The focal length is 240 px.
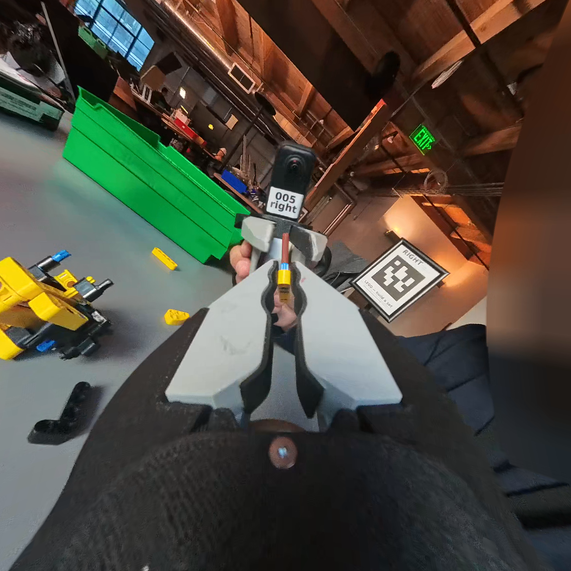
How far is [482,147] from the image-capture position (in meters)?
3.149

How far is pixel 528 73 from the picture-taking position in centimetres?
233.0

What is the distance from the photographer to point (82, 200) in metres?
0.312

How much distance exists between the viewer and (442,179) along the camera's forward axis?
382.9 centimetres

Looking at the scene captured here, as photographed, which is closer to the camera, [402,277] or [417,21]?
[402,277]

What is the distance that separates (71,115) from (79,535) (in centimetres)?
82.9

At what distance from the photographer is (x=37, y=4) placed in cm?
268.8

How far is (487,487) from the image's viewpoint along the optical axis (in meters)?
0.048

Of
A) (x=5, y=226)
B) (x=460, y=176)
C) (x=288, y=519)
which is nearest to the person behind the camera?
(x=288, y=519)

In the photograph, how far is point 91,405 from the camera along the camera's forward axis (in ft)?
0.462

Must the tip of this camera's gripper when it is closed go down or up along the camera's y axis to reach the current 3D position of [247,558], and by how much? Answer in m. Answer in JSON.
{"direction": "down", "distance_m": 0.058}

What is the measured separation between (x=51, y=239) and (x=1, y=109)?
32.8 cm

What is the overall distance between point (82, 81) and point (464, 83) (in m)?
4.089

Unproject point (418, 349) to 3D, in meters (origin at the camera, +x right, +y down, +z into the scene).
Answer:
(0.224, 0.108, 0.405)

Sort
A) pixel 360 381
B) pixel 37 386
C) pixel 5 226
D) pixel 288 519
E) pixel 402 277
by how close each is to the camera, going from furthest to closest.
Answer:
pixel 402 277, pixel 5 226, pixel 37 386, pixel 360 381, pixel 288 519

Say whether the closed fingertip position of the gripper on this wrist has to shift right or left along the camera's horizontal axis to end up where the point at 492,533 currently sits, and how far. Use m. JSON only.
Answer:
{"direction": "right", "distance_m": 0.036}

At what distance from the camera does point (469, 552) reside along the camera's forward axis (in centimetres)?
3.8

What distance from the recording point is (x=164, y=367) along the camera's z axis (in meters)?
0.072

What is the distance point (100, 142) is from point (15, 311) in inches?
13.81

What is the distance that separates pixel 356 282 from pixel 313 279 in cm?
101.3

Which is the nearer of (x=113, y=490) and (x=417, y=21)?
(x=113, y=490)

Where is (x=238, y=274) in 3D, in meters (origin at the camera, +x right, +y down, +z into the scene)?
(-0.052, -0.012, 0.263)

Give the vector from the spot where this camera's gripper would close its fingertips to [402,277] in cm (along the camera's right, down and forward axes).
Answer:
(49.5, -1.7, 86.1)

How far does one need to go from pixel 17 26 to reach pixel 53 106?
3.022 metres

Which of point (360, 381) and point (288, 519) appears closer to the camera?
point (288, 519)

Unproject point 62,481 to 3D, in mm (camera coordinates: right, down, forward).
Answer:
(-103, 90, 110)

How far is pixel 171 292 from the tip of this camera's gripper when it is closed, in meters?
0.192
